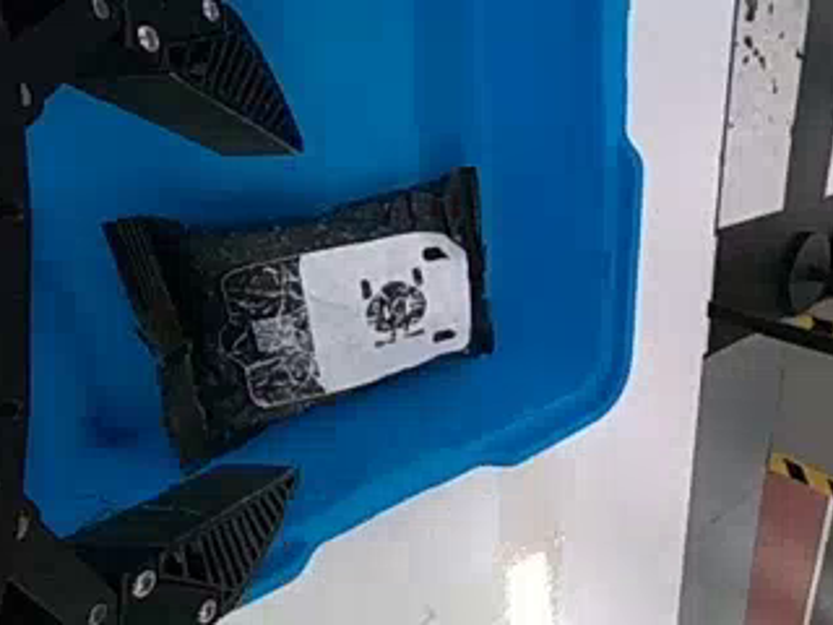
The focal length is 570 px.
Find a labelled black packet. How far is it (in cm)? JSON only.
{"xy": [290, 311], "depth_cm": 19.7}
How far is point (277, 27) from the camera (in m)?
0.216
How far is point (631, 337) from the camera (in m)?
0.260
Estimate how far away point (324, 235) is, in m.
0.204
